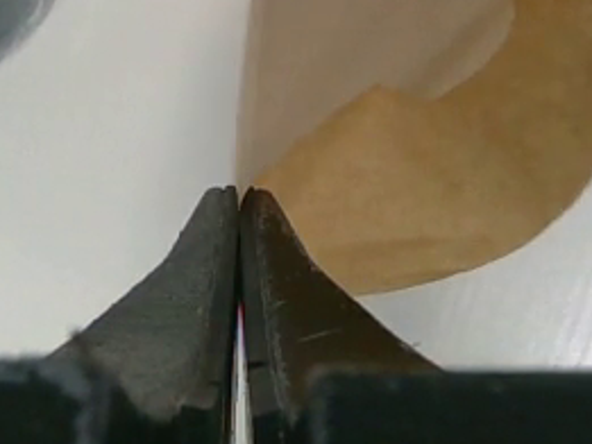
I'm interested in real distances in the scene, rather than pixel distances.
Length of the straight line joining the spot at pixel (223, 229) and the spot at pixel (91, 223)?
approx 22.7 centimeters
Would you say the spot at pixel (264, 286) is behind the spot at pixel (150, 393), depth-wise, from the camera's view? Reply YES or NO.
YES
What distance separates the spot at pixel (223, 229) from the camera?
That's 12.1 centimeters.
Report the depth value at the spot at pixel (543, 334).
Depth: 30.1 centimeters.
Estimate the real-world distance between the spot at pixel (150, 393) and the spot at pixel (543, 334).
Straight line: 25.0 centimeters.
